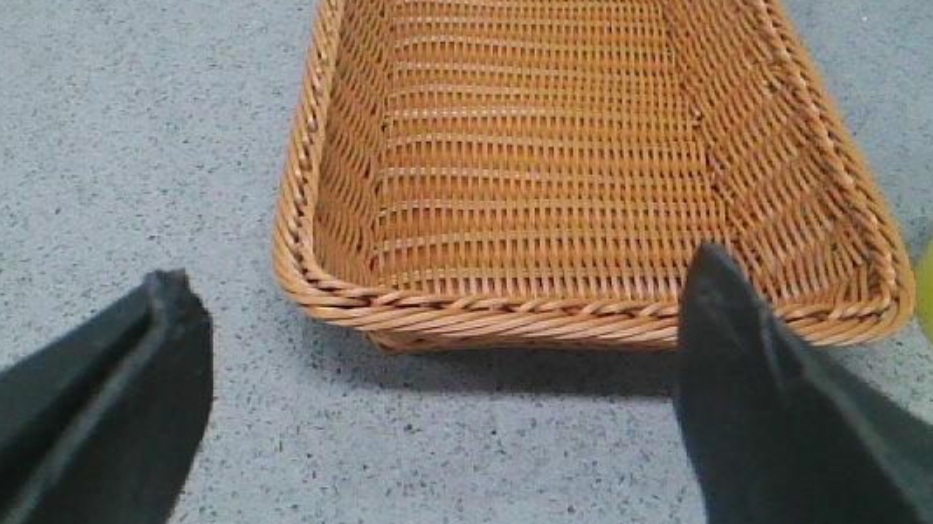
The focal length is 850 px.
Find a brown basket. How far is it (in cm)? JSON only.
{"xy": [563, 86], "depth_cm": 47.7}
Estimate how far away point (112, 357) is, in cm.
8.7
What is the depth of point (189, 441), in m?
0.104
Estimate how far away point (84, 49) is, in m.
0.488
